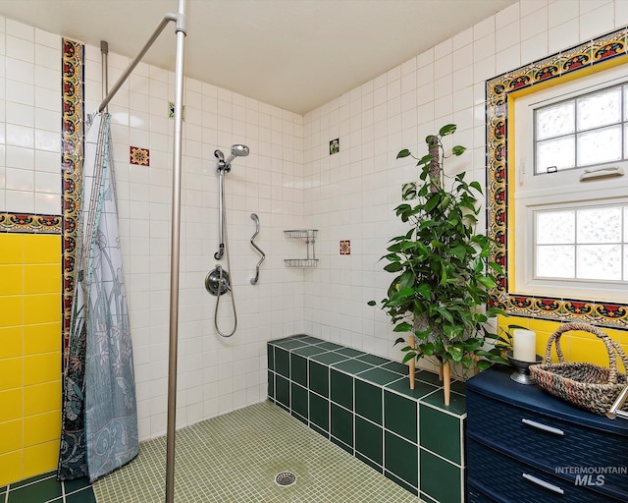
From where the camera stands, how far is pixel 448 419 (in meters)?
1.51

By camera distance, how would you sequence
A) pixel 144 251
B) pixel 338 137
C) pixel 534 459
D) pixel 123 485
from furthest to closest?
pixel 338 137
pixel 144 251
pixel 123 485
pixel 534 459

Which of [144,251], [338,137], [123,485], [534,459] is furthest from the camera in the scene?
[338,137]

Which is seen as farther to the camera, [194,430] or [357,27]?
[194,430]

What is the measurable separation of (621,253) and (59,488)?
2837 millimetres

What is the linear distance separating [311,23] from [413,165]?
0.97 m

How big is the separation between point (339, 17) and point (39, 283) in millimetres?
2088

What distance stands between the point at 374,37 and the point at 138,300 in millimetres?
2062

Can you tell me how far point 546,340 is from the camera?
1588mm

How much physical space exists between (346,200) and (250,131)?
91 cm

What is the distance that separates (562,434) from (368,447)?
988mm

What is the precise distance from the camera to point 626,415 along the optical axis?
3.61ft

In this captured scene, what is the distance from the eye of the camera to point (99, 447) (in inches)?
70.1

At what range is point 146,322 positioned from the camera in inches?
83.3

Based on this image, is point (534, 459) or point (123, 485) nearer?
point (534, 459)

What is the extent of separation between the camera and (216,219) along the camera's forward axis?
95.3 inches

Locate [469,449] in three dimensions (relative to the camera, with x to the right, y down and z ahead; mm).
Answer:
(656, 834, 1440)

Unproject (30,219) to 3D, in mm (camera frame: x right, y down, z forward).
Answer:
(-1477, -166, 1783)

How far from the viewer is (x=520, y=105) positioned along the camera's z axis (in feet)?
5.68

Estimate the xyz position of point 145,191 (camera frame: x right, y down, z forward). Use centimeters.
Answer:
(-105, -38, 212)

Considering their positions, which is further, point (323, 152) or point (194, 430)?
point (323, 152)

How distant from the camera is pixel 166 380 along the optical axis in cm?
219

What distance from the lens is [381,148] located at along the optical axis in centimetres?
230
